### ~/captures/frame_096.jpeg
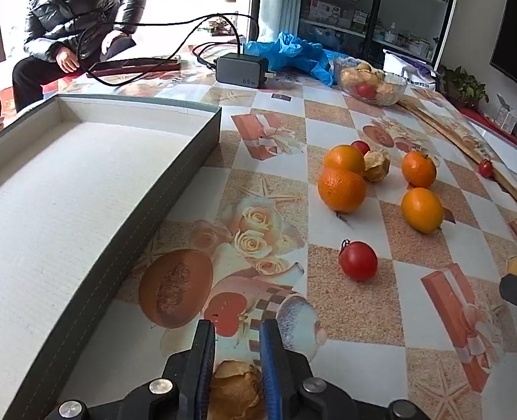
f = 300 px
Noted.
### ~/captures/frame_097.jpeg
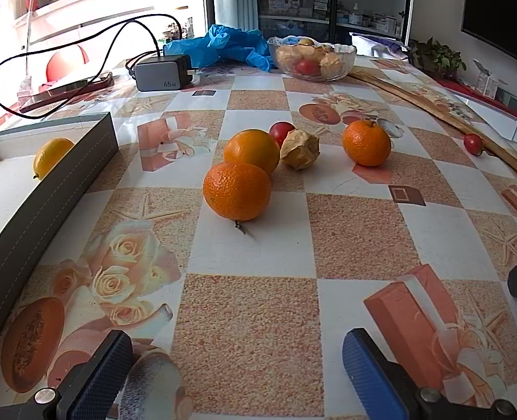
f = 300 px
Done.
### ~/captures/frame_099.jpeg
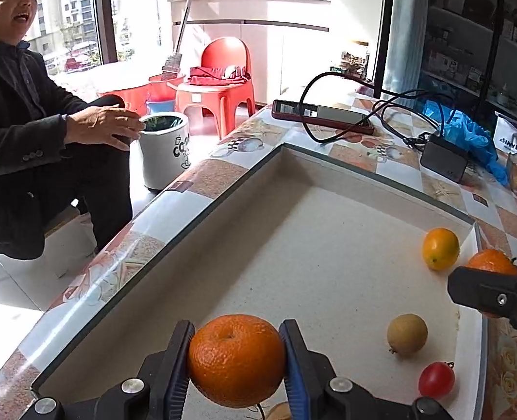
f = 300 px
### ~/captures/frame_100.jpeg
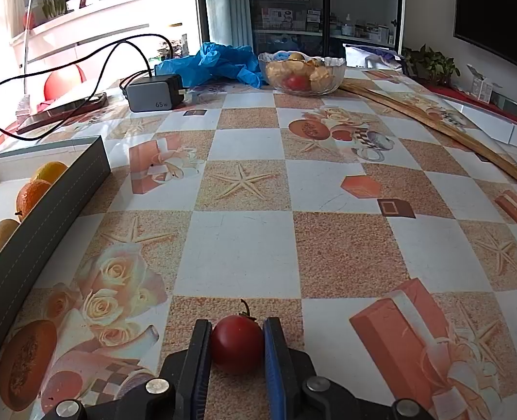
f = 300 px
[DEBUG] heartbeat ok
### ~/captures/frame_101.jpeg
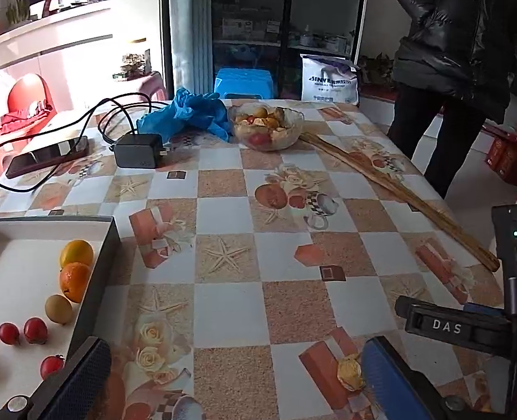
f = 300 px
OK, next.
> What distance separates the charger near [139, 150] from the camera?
39.1 cm
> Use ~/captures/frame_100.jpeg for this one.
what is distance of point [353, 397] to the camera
6.3 cm
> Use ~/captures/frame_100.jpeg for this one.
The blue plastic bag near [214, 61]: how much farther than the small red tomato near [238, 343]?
29.3 cm
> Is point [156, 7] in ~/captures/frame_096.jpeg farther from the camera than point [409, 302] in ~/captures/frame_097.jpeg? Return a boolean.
True
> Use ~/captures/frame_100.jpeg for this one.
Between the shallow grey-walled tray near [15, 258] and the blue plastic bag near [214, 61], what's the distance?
36.6 cm
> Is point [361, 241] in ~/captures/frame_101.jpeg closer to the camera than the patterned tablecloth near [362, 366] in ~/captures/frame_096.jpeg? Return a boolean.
False
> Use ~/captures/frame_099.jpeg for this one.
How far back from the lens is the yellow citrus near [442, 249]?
20.0 cm
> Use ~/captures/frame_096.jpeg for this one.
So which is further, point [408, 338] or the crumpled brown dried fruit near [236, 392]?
Point [408, 338]
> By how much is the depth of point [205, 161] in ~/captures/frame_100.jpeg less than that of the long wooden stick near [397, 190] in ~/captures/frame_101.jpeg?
16.8 cm
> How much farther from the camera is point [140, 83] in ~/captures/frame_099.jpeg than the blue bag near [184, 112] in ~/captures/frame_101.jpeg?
115.4 cm
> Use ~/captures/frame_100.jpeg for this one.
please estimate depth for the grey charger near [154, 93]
33.5 cm
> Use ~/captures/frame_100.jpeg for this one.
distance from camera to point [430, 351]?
11.1 cm
